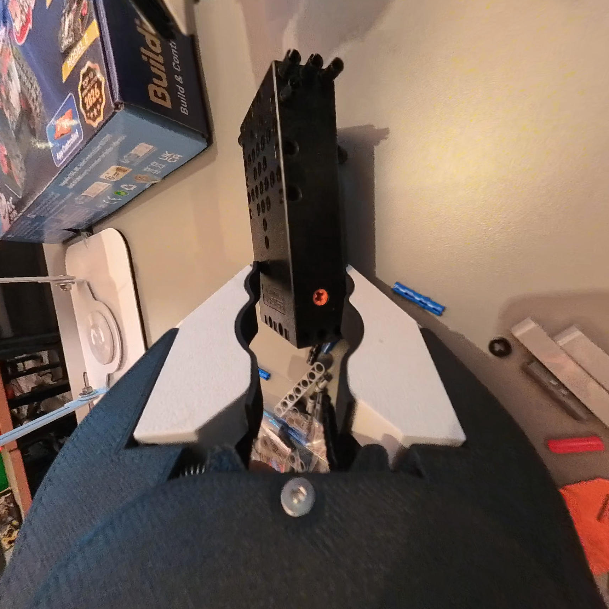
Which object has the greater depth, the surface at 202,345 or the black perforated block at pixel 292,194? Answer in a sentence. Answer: The black perforated block at pixel 292,194 is the farther one.
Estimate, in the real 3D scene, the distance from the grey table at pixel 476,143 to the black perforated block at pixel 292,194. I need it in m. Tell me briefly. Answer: About 0.076 metres apart.
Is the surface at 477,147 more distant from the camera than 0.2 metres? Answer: no
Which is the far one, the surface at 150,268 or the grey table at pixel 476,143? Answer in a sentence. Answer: The surface at 150,268 is deeper.
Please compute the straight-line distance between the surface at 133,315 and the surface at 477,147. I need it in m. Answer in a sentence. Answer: The distance is about 0.305 metres.
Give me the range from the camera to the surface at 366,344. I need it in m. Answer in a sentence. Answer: It's about 0.086 metres away.
